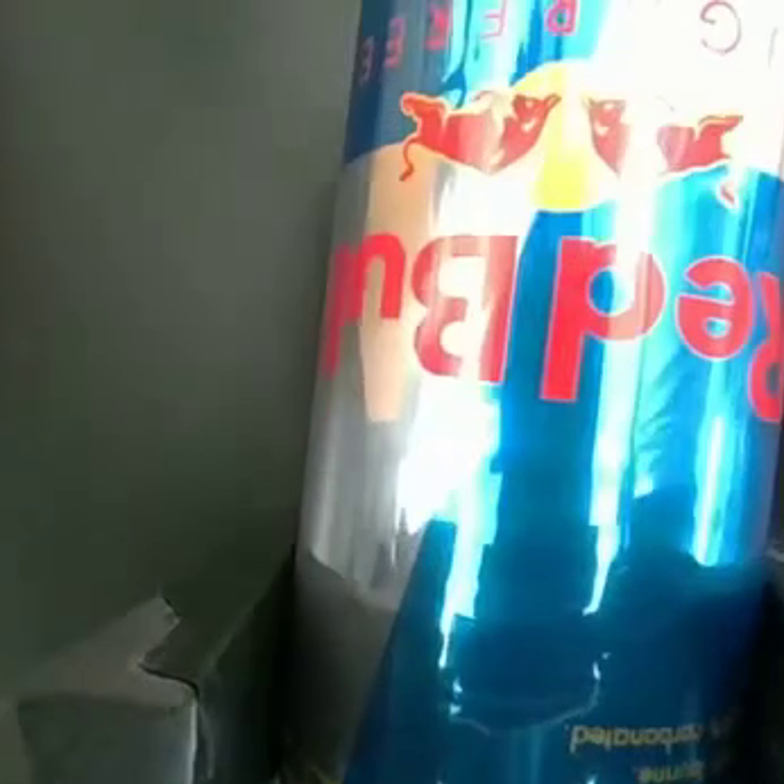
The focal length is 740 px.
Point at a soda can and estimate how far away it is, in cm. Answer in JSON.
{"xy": [585, 132], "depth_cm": 6.8}
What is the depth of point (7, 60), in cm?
15.5
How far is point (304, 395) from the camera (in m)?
0.158
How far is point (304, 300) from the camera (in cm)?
16.0
